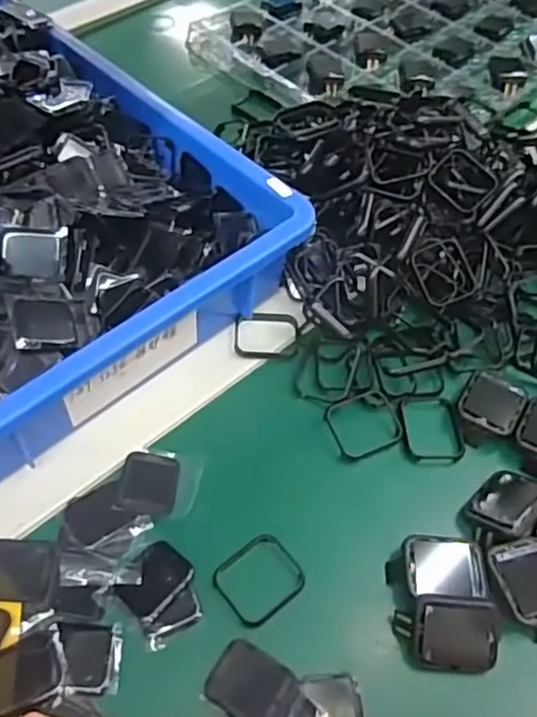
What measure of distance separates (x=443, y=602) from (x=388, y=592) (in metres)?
0.035

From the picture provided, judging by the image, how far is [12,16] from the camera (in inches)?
20.63

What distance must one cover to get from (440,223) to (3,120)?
1.060 feet

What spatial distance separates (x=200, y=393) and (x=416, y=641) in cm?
19.0

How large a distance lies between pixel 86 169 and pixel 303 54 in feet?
1.068

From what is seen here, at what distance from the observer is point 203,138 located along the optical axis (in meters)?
0.466

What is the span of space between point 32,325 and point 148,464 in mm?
108

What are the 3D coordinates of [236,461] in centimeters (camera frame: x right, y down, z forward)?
(-2.2, 6.3, 39.8)

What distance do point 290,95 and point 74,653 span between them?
510 millimetres

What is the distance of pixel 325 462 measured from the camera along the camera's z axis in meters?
0.405

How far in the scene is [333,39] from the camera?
2.217 feet

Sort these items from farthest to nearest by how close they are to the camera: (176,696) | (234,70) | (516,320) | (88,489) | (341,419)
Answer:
1. (234,70)
2. (516,320)
3. (341,419)
4. (88,489)
5. (176,696)

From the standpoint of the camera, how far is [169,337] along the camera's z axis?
0.406 m

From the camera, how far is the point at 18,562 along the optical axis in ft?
1.154

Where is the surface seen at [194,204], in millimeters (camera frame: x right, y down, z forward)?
(-55, -108, 454)

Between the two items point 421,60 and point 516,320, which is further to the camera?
point 421,60

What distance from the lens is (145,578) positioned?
352 millimetres

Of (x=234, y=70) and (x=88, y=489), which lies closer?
(x=88, y=489)

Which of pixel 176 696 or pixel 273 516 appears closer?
pixel 176 696

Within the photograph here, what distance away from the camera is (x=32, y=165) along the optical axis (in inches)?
16.83

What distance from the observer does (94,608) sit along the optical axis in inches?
13.48

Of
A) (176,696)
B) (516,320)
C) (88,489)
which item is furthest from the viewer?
(516,320)

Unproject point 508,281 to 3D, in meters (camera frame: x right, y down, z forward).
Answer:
(0.163, -0.053, 0.468)
